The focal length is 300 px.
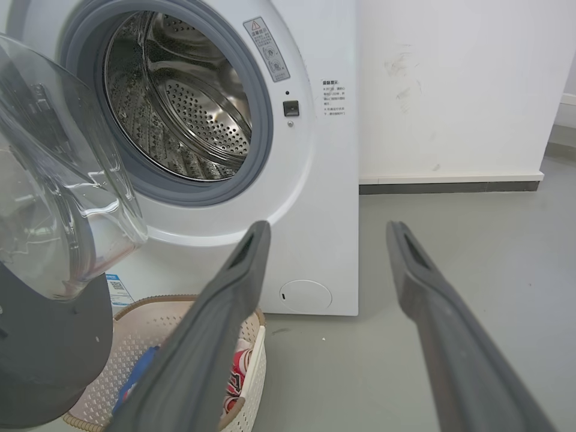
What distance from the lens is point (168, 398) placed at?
6.0 cm

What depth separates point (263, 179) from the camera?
1.696 feet

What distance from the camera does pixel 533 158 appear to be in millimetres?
939

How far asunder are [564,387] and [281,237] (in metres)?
0.600

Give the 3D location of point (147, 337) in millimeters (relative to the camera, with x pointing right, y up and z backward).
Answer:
(-288, -250, -638)

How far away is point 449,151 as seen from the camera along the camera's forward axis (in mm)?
983

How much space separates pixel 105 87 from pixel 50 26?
0.402ft

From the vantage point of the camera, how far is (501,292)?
672 mm

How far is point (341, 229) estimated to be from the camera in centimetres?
52.3

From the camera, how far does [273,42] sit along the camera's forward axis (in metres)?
0.395

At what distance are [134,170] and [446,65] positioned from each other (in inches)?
35.40

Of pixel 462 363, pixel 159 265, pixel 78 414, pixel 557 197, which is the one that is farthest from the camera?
pixel 557 197

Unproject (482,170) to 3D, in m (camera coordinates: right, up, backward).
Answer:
(0.706, 0.166, -0.994)

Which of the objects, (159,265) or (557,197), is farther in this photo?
(557,197)

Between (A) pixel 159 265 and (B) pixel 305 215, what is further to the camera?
(A) pixel 159 265

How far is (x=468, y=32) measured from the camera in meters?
0.792

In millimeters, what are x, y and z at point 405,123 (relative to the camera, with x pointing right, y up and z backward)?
(398, 318, -965)

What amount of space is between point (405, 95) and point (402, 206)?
38.4 cm

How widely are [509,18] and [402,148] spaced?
47.5cm

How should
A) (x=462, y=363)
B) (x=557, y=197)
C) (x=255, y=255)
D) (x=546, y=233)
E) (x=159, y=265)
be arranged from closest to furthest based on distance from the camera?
(x=462, y=363) < (x=255, y=255) < (x=159, y=265) < (x=546, y=233) < (x=557, y=197)

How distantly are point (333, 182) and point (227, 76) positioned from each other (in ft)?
1.690

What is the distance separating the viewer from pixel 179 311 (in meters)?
0.626

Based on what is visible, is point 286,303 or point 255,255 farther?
point 286,303
